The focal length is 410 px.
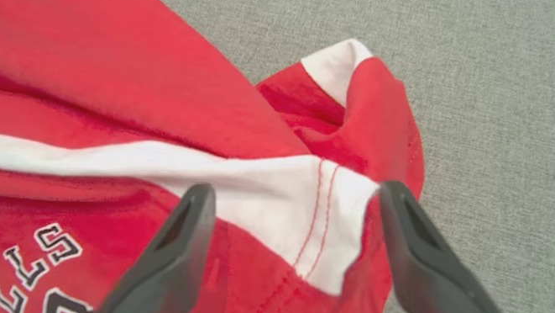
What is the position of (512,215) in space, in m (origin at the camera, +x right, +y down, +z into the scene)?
(0.107, 0.027, 0.185)

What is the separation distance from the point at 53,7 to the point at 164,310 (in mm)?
137

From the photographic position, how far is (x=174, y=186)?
0.127 m

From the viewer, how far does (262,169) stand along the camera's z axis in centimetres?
11.7

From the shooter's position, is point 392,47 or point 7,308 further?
point 392,47

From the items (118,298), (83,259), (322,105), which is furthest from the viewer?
(322,105)

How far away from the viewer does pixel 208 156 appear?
0.123 m

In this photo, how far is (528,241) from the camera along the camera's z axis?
0.592 feet

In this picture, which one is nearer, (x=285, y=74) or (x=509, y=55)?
(x=285, y=74)

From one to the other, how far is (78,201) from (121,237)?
0.071ft

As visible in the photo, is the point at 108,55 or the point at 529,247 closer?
the point at 108,55

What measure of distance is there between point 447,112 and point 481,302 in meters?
0.155

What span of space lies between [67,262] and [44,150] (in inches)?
1.44

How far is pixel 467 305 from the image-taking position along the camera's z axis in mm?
71

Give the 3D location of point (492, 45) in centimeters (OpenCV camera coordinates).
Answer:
(12.1, -6.3, 23.1)

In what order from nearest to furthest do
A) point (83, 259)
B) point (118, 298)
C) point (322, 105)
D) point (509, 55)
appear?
point (118, 298) < point (83, 259) < point (322, 105) < point (509, 55)

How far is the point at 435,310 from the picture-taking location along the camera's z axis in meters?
0.074

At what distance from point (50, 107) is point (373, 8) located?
0.183 meters

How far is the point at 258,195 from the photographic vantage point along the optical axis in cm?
11.9

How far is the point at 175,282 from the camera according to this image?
7.9 cm

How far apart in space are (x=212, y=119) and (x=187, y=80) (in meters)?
0.023

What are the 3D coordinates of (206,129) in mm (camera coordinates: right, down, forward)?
(-21, -8, 127)

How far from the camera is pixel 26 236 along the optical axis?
0.141 meters
